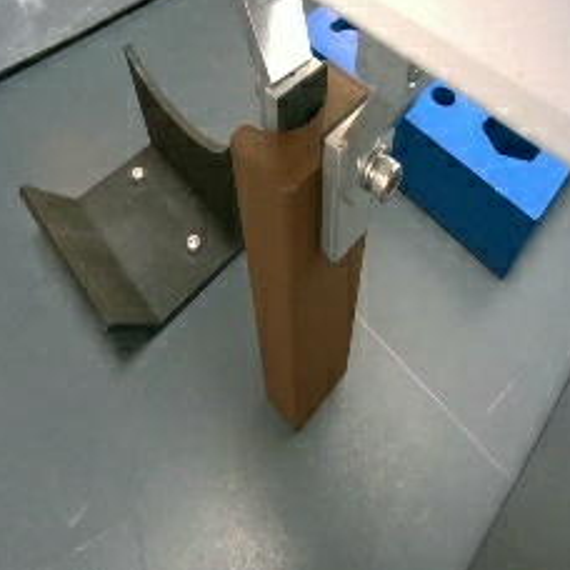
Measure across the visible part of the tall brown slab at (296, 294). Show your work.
True size: about 13.9 cm
Endpoints: (294, 428), (299, 131)
Size in the image = sqrt((299 - 294)^2 + (428 - 131)^2) = 297 px
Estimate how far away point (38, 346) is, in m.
0.260
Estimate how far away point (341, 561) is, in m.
0.208
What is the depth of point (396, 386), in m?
0.250
